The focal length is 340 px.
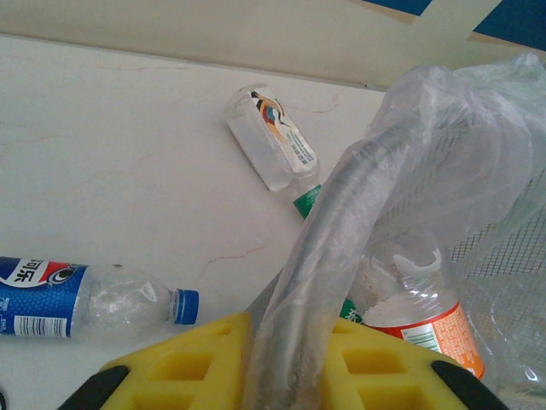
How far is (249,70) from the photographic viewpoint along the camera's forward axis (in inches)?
20.53

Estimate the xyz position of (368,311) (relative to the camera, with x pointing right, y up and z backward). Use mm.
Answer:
(56, -63, -196)

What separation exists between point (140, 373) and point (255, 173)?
1.241 ft

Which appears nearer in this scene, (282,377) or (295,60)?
(282,377)

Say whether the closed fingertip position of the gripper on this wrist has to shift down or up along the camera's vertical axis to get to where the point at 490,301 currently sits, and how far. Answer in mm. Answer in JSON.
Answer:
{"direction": "down", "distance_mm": 32}

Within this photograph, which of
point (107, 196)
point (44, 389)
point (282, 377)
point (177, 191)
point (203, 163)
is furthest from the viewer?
point (203, 163)

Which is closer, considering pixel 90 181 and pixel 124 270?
pixel 124 270

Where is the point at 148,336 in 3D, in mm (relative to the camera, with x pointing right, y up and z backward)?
(-115, -121, -307)

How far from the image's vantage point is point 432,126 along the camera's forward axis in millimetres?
116

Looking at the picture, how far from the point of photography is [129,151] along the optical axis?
1.255ft

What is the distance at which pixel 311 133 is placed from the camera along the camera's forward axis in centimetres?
50.3

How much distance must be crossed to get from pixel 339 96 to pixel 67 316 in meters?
0.493

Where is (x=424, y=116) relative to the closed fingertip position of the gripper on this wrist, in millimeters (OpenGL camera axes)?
(50, 65, -20)

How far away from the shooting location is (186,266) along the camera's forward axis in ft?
1.144

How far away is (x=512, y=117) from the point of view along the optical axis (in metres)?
0.140

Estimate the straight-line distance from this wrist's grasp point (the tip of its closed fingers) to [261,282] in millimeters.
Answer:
283

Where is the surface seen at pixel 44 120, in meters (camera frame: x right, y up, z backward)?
(-0.250, 0.092, -0.363)

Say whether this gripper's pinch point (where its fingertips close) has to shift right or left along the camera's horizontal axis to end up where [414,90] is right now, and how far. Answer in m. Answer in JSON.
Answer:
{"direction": "right", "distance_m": 0.050}

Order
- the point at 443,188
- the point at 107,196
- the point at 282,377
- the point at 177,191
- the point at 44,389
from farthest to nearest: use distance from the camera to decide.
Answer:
the point at 177,191, the point at 107,196, the point at 44,389, the point at 443,188, the point at 282,377

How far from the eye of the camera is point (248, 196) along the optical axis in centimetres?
41.4

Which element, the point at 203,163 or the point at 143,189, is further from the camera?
the point at 203,163

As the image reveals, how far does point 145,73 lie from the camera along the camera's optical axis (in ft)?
1.446

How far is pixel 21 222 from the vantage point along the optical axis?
31.1 centimetres

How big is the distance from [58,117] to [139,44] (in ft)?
0.545

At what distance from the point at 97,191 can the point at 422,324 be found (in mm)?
324

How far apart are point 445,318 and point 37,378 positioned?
305 mm

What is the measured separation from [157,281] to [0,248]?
0.473 feet
